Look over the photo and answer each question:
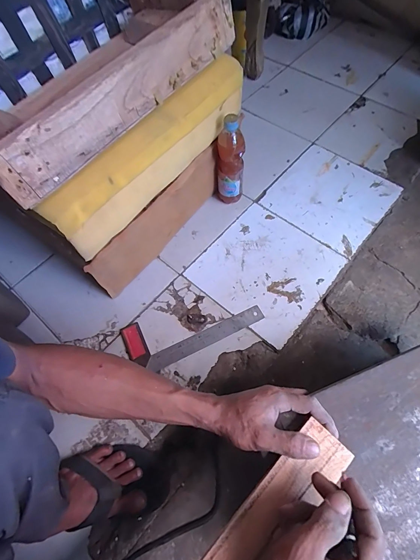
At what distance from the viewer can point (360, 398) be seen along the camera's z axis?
1.214 feet

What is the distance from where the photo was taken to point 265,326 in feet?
2.157

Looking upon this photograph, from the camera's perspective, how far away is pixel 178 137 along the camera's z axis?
568 mm

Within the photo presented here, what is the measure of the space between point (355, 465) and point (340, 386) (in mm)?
86

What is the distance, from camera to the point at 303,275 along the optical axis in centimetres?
70.6

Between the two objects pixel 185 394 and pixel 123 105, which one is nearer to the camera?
pixel 185 394

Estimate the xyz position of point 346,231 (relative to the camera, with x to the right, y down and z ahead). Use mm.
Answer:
(350, -123, 751)

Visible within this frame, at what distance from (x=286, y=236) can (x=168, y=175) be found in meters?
0.339

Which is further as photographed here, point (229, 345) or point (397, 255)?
point (397, 255)

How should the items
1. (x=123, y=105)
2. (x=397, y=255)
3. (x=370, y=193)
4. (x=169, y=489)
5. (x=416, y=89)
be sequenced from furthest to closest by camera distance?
(x=416, y=89) > (x=370, y=193) > (x=397, y=255) > (x=169, y=489) > (x=123, y=105)

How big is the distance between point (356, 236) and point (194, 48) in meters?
0.550

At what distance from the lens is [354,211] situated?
783 millimetres

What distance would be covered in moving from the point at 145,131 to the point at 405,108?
3.041ft

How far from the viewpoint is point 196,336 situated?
653 millimetres

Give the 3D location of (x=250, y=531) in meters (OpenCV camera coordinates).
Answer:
(0.042, 0.261, 0.305)

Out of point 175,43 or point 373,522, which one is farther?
point 175,43

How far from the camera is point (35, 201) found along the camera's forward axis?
42.3 centimetres

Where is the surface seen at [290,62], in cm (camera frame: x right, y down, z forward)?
(30.6, -82.1, 111.1)

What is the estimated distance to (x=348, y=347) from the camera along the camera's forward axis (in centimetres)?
63.7

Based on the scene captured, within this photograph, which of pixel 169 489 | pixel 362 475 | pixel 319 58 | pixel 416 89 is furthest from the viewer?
pixel 319 58

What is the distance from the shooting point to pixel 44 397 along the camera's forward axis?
353 mm

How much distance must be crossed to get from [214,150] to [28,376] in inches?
23.58

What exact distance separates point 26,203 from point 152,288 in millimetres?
344
